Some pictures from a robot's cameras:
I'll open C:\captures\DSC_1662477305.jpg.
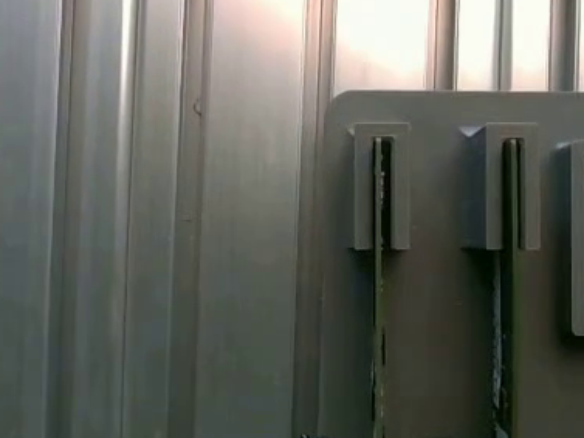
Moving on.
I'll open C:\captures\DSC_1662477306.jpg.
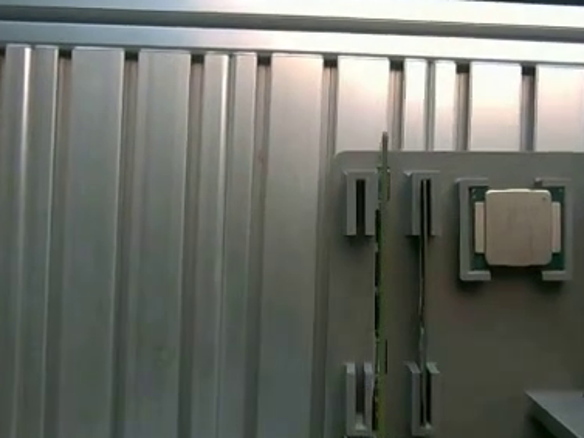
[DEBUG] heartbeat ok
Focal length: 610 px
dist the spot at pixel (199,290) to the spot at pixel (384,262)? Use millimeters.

111 millimeters

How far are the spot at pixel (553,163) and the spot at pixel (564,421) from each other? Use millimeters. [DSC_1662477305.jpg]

81 millimeters

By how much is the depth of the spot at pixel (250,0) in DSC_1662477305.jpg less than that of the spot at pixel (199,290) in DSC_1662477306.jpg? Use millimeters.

166 millimeters

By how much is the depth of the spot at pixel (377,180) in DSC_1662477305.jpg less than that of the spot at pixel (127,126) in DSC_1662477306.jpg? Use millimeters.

213 millimeters

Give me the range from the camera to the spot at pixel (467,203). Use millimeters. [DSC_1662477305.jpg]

184 millimeters

